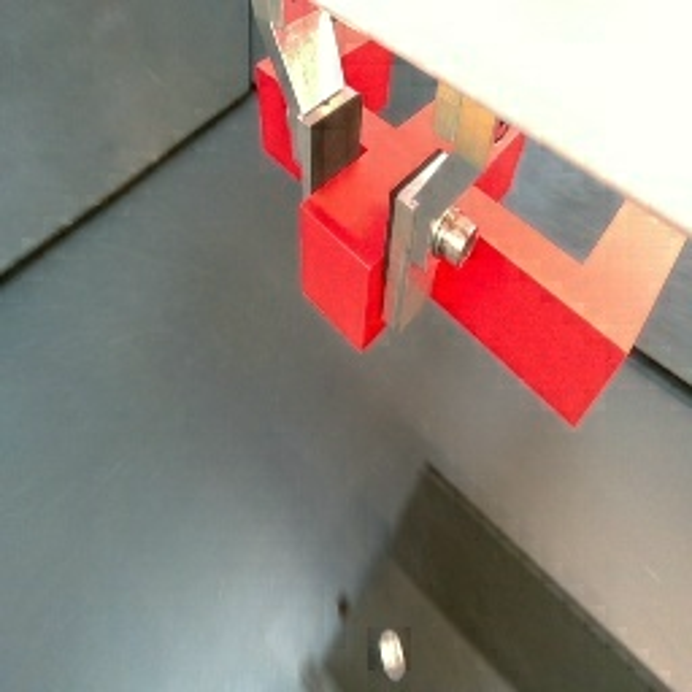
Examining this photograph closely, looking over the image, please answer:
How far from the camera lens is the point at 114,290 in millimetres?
283

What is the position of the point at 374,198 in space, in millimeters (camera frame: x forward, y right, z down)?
(151, 13, -40)

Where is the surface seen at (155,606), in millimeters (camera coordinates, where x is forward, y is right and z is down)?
(199, -86, 92)

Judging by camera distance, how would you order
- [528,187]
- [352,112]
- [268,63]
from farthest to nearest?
[528,187] → [268,63] → [352,112]

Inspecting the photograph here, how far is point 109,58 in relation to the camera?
0.309 m

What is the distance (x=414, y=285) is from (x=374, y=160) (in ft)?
0.145

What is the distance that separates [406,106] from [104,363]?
25.2 centimetres

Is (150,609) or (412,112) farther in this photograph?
(412,112)

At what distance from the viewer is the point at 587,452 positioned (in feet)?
0.781

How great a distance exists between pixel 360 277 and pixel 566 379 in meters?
0.074

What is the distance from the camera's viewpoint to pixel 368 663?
18.4 centimetres

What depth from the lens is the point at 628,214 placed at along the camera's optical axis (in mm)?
154

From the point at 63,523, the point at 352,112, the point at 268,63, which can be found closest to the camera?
the point at 352,112

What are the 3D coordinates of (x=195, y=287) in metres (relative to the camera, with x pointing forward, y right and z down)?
(0.286, -0.096, -0.031)

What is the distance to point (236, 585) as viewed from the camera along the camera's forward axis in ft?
0.668

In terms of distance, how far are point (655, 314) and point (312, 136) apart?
0.237 m

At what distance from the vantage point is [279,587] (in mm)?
204

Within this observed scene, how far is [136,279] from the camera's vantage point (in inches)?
11.33

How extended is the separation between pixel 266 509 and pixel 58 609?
101 mm

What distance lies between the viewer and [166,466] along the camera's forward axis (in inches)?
9.03

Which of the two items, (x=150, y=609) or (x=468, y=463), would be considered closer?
(x=150, y=609)

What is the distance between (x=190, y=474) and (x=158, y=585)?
0.142 feet

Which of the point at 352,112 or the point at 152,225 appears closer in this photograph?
the point at 352,112
